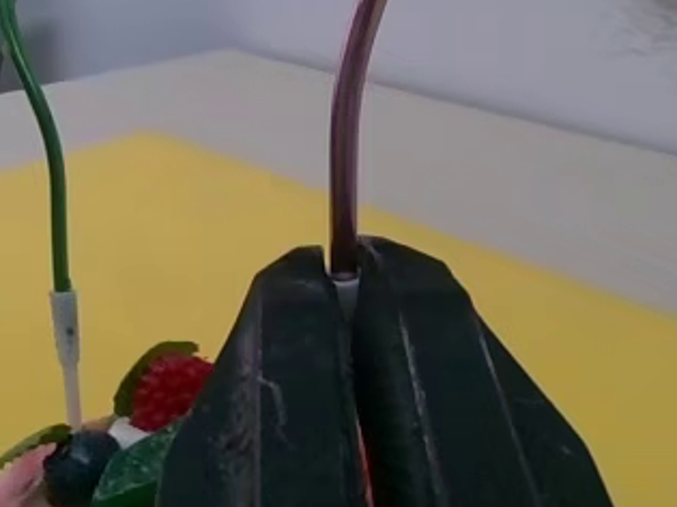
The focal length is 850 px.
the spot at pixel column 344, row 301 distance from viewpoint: 9 cm
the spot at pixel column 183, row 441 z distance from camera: 7 cm
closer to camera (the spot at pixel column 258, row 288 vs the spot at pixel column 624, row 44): the spot at pixel column 258, row 288
